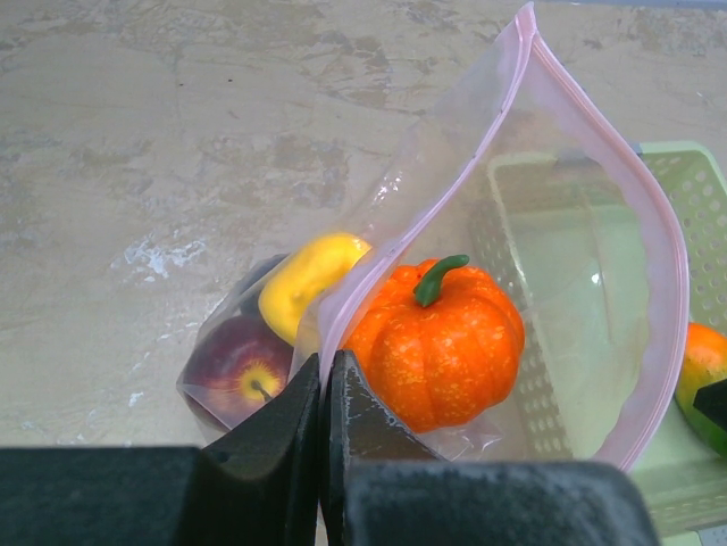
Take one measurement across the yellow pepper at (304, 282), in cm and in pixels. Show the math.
True size ≈ 6.6 cm
Opposite edges: (269, 327), (344, 233)
Size in pixels = √((344 - 269)² + (327 - 233)²) = 120 px
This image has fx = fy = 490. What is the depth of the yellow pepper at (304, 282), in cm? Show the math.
Depth = focal length × true size / size in pixels = 490 × 6.6 / 120 = 26.9 cm
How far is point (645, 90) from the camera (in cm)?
55.7
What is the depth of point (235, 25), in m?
0.527
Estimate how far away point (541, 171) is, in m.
0.412
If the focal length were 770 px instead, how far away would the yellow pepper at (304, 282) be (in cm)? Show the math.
Depth = focal length × true size / size in pixels = 770 × 6.6 / 120 = 42.4 cm
